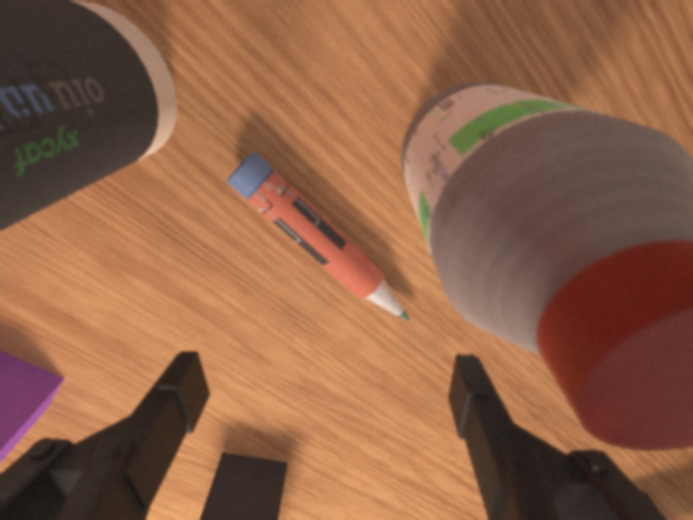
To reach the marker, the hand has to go left.
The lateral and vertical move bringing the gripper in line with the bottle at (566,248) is 1.7 in right and 2.3 in up.
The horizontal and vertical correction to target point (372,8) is 0.5 in right and 4.0 in up.
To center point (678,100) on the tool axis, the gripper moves 5.2 in right and 2.9 in up.
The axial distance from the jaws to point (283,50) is 2.8 in.
